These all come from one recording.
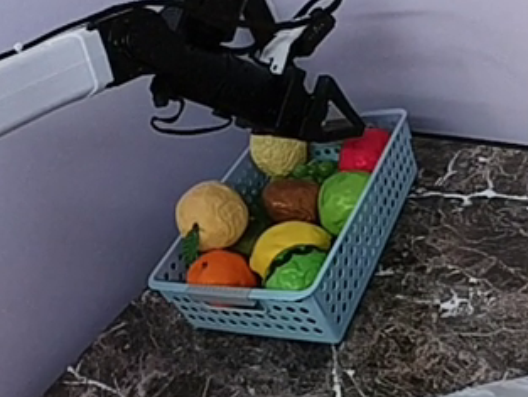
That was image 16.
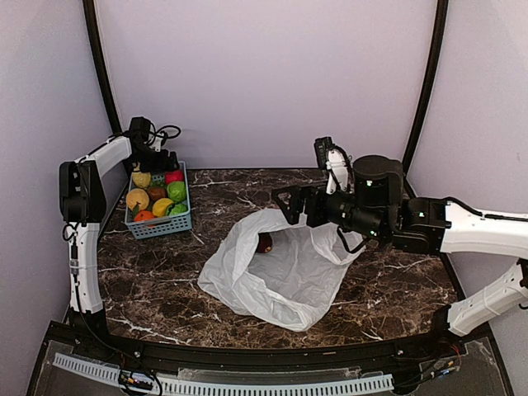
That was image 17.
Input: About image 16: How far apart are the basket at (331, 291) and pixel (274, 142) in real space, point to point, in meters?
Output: 0.248
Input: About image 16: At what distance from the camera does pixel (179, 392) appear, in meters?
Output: 0.569
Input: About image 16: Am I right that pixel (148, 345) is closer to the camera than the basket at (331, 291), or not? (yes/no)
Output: No.
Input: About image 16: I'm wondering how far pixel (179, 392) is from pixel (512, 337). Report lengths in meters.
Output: 0.333
